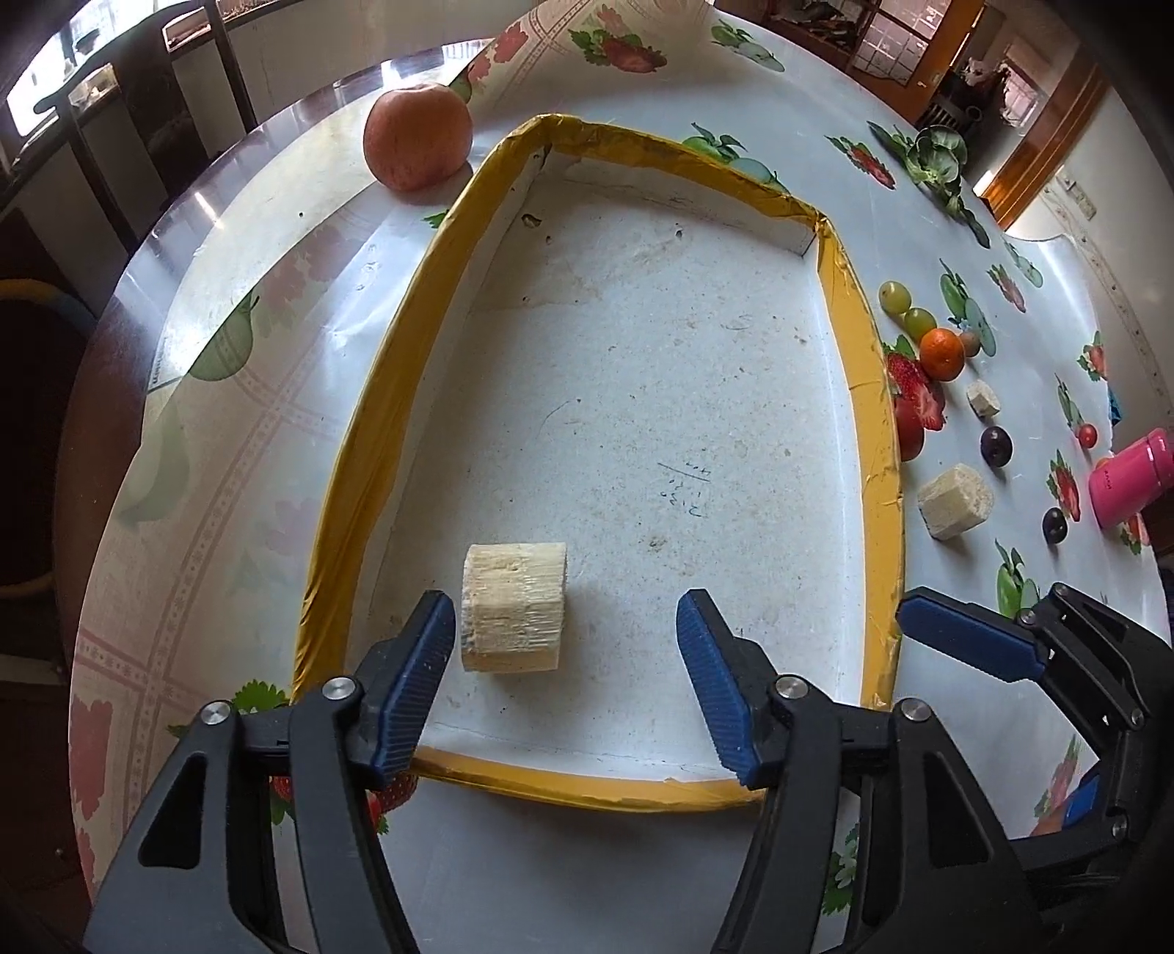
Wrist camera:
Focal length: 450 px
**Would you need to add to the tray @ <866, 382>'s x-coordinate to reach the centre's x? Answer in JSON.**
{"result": "no"}

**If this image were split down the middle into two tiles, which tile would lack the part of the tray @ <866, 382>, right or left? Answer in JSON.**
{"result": "left"}

